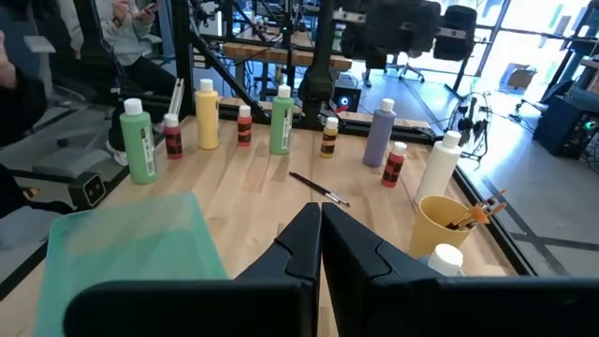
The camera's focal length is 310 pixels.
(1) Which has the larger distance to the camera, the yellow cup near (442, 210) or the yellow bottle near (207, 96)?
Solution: That's the yellow bottle.
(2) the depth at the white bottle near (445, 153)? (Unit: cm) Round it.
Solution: Maybe 56 cm.
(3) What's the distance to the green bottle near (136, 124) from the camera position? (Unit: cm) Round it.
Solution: About 53 cm from the camera.
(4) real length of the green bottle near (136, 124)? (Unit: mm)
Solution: Somewhere around 163 mm.
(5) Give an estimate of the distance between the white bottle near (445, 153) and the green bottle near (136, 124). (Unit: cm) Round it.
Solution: 56 cm or so.
